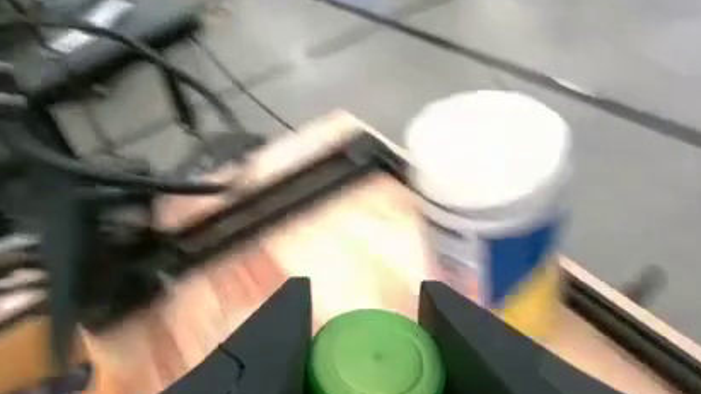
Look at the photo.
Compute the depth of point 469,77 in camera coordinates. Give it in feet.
9.2
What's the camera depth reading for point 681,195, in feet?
6.2
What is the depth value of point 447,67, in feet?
9.6
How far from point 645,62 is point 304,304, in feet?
9.5
